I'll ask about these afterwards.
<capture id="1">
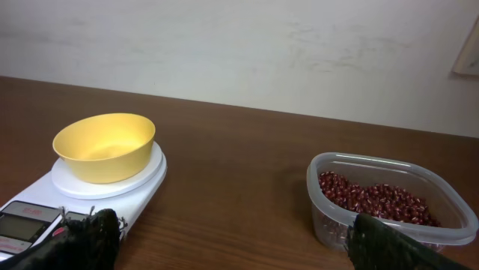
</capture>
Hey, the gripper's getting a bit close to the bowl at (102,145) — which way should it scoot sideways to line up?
Left
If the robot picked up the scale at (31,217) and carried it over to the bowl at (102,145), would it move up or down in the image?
Up
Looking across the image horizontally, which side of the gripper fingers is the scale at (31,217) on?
Left
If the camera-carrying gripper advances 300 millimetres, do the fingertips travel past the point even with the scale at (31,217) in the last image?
Yes
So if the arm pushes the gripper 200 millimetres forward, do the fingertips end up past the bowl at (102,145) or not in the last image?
No
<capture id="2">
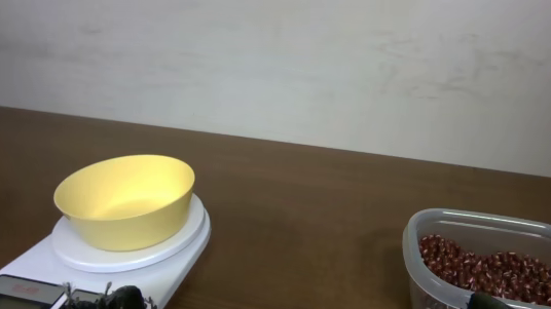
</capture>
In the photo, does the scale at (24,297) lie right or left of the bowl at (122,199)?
Left
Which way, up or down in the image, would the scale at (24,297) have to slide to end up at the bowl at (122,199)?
Up
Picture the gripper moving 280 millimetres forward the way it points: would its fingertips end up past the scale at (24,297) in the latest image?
Yes
